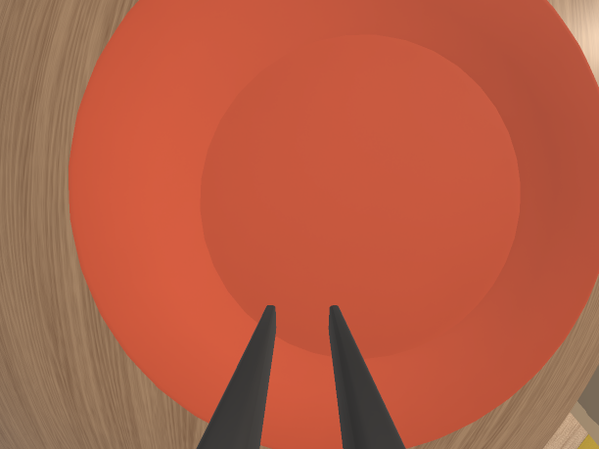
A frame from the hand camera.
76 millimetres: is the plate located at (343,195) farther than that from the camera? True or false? true
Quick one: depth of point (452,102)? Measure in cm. 11.1 centimetres
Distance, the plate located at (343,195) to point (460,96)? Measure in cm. 6.5 centimetres
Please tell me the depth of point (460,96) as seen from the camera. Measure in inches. 4.3 inches
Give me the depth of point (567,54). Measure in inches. 3.4 inches
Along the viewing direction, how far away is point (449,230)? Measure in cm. 12.2 centimetres
